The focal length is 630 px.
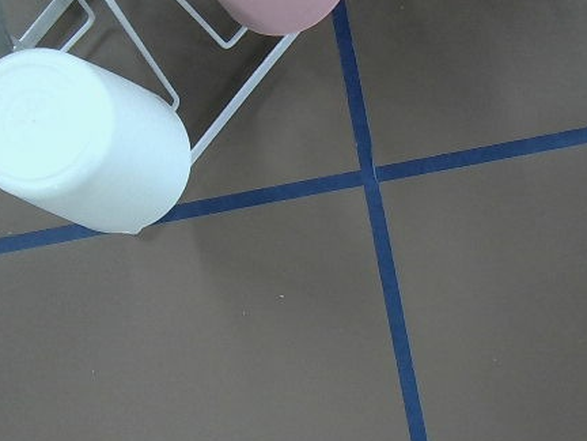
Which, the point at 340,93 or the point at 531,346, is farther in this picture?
the point at 340,93

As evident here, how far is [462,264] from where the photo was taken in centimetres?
38.3

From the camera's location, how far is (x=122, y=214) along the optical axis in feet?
0.970

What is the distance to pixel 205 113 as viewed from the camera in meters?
0.408

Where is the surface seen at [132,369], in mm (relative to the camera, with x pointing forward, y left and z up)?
(400, 100, -93)

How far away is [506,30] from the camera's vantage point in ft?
1.287

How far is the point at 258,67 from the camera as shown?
1.316 ft

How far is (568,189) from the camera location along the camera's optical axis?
0.380 m

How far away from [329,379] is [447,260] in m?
0.103

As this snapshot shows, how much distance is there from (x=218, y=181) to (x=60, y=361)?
0.492 feet

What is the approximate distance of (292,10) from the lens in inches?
12.75

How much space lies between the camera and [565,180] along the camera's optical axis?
380 mm

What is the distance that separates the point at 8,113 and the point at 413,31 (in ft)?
0.815

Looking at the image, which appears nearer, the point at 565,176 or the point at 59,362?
the point at 565,176

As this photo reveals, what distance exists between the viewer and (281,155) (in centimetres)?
40.1

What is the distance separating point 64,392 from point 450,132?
291 mm

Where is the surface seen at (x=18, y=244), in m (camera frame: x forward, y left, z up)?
(0.414, 0.174, -0.015)

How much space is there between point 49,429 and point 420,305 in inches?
9.63

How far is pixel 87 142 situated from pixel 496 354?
26.4 cm

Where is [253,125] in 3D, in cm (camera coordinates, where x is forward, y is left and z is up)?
(40.5, 2.5, 5.9)
